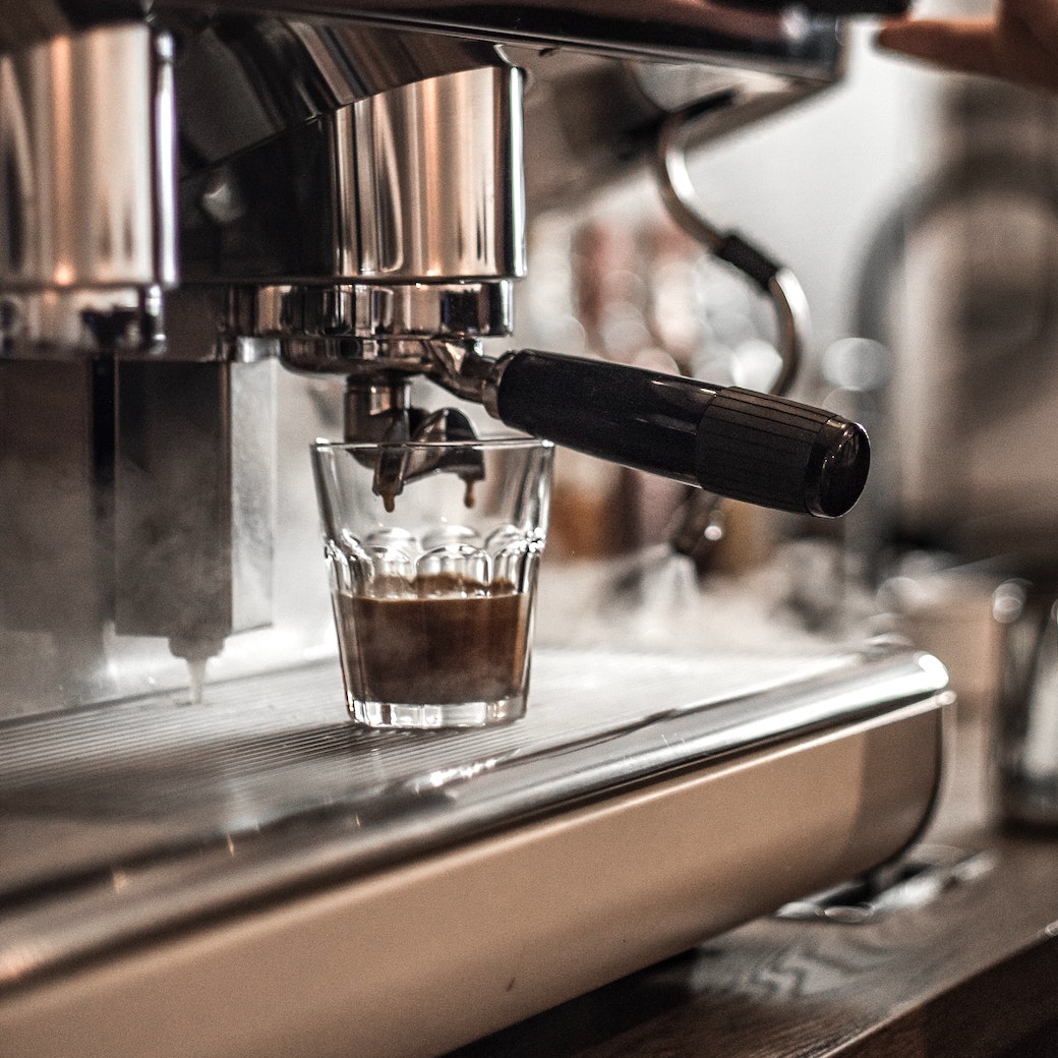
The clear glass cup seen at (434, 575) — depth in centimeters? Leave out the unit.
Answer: 110.3
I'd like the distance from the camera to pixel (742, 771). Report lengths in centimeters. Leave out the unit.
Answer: 112.8
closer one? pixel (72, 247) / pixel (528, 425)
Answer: pixel (72, 247)
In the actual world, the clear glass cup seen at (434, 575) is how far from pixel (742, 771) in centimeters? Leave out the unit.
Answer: 12.0
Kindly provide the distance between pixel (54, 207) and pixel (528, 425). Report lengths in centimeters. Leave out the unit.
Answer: 21.0
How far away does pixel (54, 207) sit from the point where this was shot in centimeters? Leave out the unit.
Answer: 94.8
